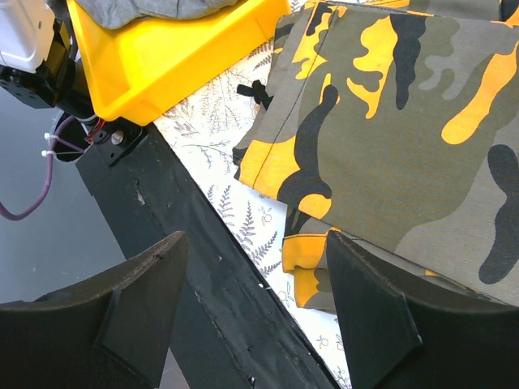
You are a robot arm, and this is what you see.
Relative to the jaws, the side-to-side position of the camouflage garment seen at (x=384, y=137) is 9.8 cm to the right.
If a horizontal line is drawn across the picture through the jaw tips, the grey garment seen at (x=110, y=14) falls above it.
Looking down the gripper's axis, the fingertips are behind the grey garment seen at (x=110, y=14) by 39.5 cm.
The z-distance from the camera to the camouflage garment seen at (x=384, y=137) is 24.8 cm.
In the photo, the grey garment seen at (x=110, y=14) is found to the left of the gripper.
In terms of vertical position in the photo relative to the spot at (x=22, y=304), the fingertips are further up.
